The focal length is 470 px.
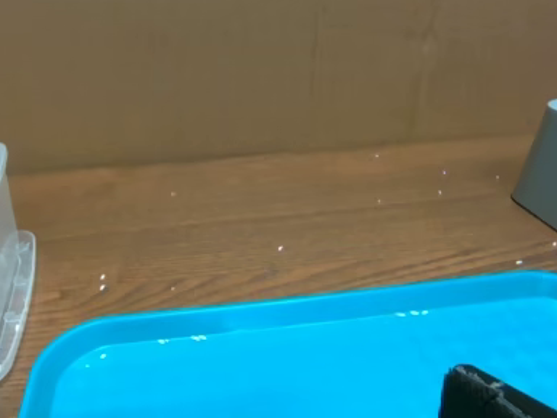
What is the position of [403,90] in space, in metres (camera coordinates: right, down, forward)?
(0.161, -0.154, 0.640)

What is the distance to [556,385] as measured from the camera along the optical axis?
31.4cm

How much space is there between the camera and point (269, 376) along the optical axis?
1.002 feet

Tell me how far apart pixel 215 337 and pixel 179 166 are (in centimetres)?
31.2

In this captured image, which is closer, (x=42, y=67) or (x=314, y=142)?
(x=42, y=67)

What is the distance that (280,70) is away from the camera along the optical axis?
0.59 meters

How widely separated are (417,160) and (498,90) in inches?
6.32

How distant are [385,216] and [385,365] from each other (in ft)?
0.67

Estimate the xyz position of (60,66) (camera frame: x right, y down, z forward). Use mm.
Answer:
(-253, -166, 520)

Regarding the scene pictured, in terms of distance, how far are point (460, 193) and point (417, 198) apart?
5.0 centimetres

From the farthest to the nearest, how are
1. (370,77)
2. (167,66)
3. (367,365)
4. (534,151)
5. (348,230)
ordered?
(370,77), (167,66), (534,151), (348,230), (367,365)

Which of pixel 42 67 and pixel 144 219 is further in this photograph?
pixel 42 67

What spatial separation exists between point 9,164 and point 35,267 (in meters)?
0.23

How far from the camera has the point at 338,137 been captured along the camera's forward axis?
0.65m

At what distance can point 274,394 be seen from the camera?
294mm

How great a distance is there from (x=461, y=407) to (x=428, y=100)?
61.4 centimetres

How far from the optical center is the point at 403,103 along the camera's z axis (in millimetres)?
650

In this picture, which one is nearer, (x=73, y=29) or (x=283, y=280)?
(x=283, y=280)

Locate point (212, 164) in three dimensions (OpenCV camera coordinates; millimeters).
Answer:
(-86, -57, 602)

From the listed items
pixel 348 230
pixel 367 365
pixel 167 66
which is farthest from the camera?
pixel 167 66

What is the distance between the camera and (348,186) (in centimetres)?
55.7

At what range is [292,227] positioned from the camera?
1.559 feet

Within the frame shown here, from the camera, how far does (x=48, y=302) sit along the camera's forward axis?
1.185 feet
